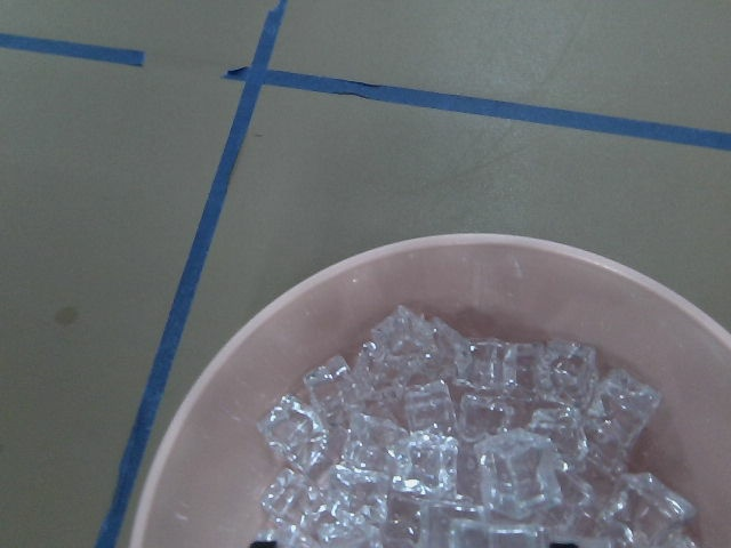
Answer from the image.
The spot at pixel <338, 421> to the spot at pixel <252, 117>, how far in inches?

7.2

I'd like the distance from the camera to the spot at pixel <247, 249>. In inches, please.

11.0

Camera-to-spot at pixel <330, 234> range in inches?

11.0

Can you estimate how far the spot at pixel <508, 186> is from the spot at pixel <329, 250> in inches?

3.9

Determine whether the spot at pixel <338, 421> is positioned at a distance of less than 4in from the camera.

No

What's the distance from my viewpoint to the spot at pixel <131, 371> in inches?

10.5

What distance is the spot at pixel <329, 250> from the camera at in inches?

10.9

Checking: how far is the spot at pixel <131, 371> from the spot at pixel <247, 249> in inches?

3.3

